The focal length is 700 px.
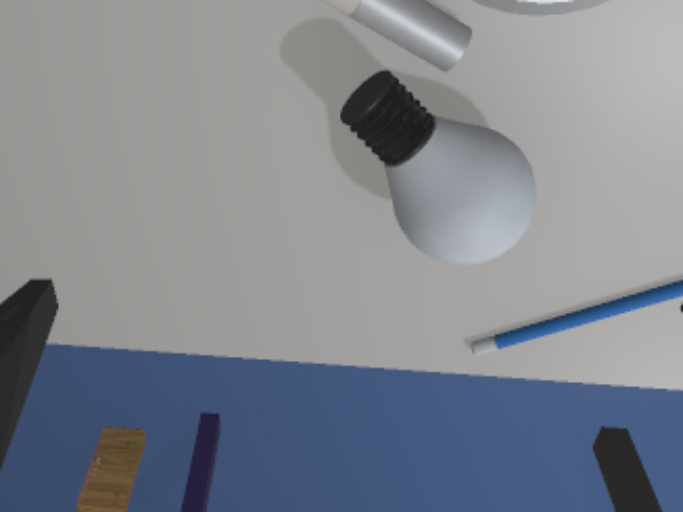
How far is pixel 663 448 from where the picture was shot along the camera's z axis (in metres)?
1.765

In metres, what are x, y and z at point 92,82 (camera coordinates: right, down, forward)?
(-0.103, -0.072, 0.280)

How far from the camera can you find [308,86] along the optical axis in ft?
0.926

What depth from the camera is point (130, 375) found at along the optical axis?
1623 mm

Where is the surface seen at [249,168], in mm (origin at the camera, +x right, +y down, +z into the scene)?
(-41, -39, 304)

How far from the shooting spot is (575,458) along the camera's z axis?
70.51 inches

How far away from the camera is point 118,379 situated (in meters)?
1.632

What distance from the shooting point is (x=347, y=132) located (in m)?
0.295

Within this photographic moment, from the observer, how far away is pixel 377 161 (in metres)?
0.303

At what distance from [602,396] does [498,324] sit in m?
1.426

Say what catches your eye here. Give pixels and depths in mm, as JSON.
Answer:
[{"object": "battery", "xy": [383, 5], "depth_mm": 245}, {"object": "bulb", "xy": [443, 174], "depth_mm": 254}, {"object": "pen", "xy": [592, 314], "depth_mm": 346}]

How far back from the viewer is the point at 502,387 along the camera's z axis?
164.3cm
